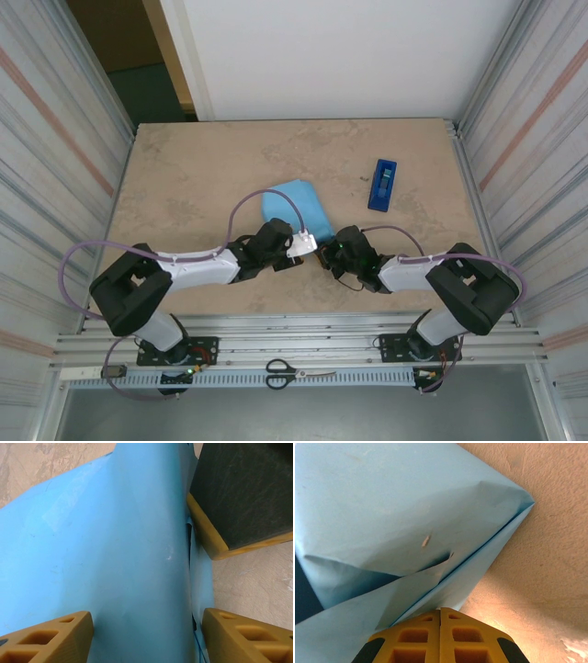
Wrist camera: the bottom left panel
Where is the paper @ [128, 557] left-right relative to the gripper fingers, and how far? Use a full sentence.
=> The TCP must translate sideways to align with the paper @ [128, 557], by 0.009 metres left.
Quick one: depth of the paper @ [128, 557]? Use a full sentence.
=> The distance between the lens and the paper @ [128, 557] is 0.093 metres.
